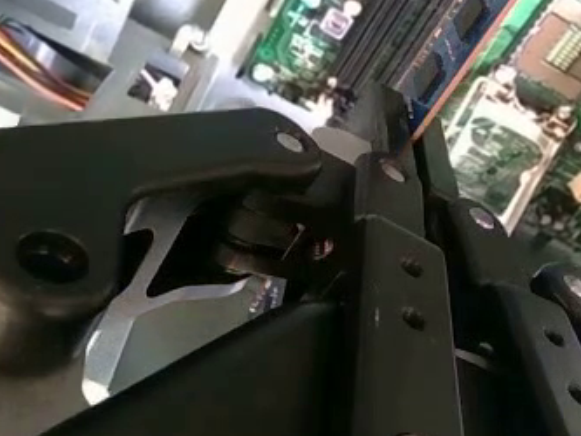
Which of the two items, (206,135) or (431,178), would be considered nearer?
(206,135)

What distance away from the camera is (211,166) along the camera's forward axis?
3.80 inches

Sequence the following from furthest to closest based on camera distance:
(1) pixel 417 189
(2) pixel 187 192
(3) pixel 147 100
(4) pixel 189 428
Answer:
(3) pixel 147 100
(1) pixel 417 189
(2) pixel 187 192
(4) pixel 189 428

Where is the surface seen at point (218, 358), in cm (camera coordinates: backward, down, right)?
(-7.6, 1.5, -0.7)

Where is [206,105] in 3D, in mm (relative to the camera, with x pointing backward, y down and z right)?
(-327, -53, -39)

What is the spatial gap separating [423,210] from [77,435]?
77 mm

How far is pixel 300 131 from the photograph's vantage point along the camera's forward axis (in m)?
0.116

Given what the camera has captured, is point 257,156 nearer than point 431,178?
Yes

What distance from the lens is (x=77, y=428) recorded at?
6.4 cm

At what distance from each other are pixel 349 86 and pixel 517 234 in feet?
0.402

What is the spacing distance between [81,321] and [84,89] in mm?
251

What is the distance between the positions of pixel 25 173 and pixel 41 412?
0.027 m

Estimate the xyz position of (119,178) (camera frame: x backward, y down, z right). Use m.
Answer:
(-0.086, -0.005, -0.021)

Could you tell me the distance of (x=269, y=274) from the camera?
0.366 feet

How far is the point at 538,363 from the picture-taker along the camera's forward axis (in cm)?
8.3

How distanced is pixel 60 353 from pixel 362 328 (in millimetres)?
31

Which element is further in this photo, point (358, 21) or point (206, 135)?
point (358, 21)

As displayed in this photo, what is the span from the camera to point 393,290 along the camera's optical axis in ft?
0.279

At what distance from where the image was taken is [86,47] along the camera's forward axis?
0.263 metres

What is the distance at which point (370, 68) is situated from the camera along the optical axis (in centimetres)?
29.7

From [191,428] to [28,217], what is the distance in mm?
28

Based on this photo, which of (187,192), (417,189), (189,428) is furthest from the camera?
(417,189)

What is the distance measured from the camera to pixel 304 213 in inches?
4.28
